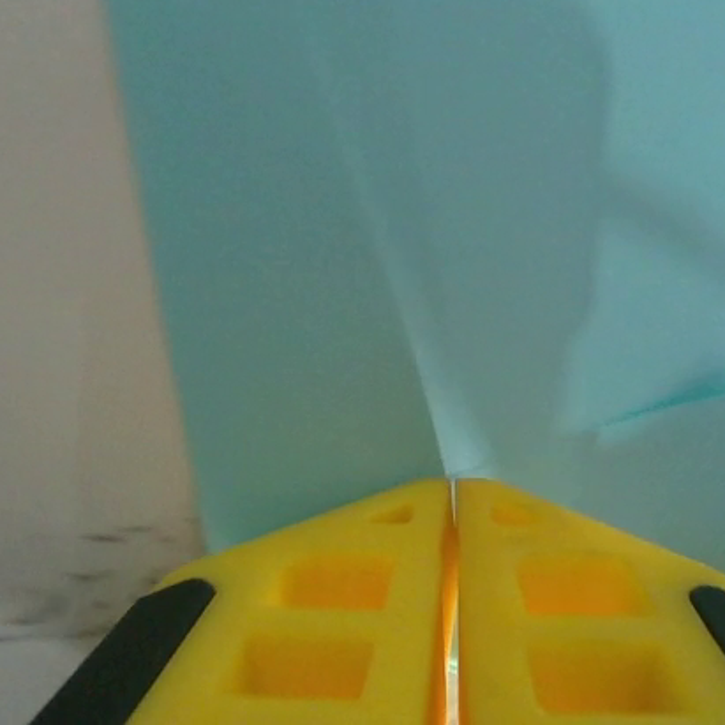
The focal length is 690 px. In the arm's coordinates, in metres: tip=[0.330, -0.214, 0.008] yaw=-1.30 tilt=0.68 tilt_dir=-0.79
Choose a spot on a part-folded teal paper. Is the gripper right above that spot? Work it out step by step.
Part-folded teal paper: at (445, 143)
Where the gripper would land: (449, 513)
Error right in the image ≈ -0.002 m
Error up in the image ≈ 0.049 m
Image right, in the arm's axes = (cos(yaw), sin(yaw)) = (cos(-1.30), sin(-1.30)) = (0.267, -0.964)
Image up, in the arm's axes = (-sin(yaw), cos(yaw)) = (0.964, 0.267)
Move = error right × image right + error up × image up = -0.002 × (0.267, -0.964) + 0.049 × (0.964, 0.267) = (0.047, 0.015) m
New position = tip + move = (0.330, -0.214) + (0.047, 0.015) = (0.377, -0.199) m
Length of the move = √(0.047² + 0.015²) = 0.049 m
Lined up (within 0.02 m)? 0.049 ≥ 0.02, so no
